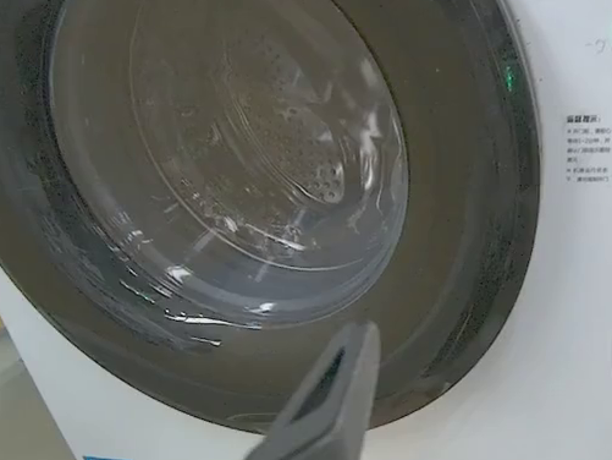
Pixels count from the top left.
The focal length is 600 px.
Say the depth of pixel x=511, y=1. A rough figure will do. 38cm
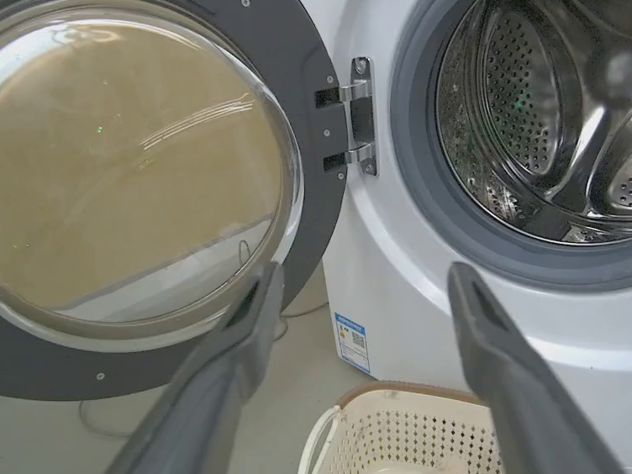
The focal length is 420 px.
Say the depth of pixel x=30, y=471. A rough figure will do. 69cm
